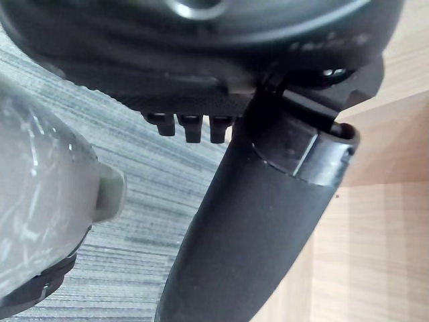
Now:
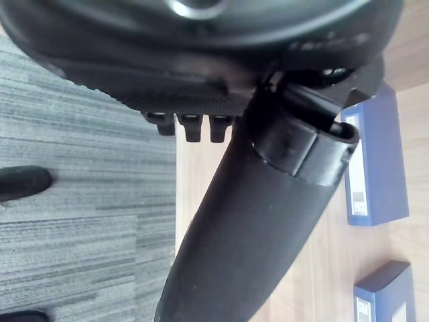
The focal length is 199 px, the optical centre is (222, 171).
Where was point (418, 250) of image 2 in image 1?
out of view
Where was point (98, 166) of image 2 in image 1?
[144, 186]
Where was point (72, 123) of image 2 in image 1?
[132, 133]
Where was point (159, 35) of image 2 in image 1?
on the gripper
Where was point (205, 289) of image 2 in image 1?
on the gripper
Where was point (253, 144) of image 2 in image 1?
on the gripper
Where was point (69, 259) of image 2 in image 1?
[73, 302]
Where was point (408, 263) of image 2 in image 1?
out of view
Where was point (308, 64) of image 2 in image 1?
on the gripper
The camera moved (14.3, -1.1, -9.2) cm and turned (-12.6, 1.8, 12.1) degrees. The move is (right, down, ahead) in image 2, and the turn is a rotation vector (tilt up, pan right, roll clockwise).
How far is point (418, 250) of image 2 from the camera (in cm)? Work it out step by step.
Match in image 1: out of view, so can't triangulate
Estimated depth ≈ 44.0 cm
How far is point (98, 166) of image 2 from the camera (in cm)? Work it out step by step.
Match in image 1: (144, 186)
Lens distortion: small
Without the rotation = (144, 186) rotated by (12.6, -1.8, -12.1) degrees = (137, 159)
Disparity in x = 137 - 98 = 39 px
Pixels from centre = 137 - 222 = -85 px
Depth = (focal length · move right - pixels from centre · move ahead) / disparity = (199 · 14.3 - (-85) · (-9.2)) / 39 = (2845.7 - 782) / 39 = 2063.7 / 39 = 52.9 cm
